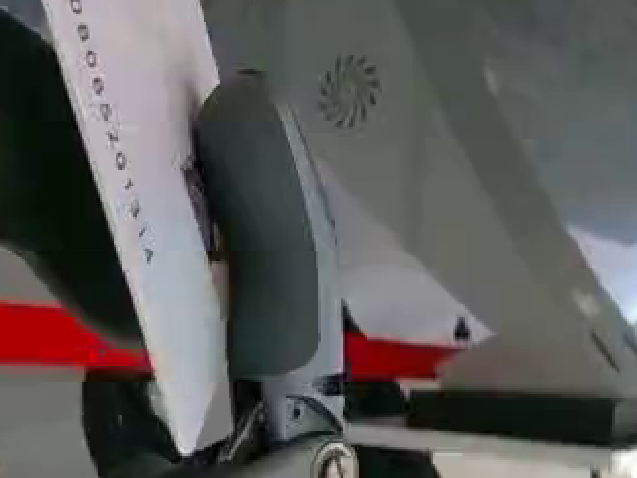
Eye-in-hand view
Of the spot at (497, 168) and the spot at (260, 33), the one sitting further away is the spot at (260, 33).
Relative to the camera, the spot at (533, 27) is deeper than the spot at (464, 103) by 106.8 cm.
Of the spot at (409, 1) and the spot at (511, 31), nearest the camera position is the spot at (409, 1).
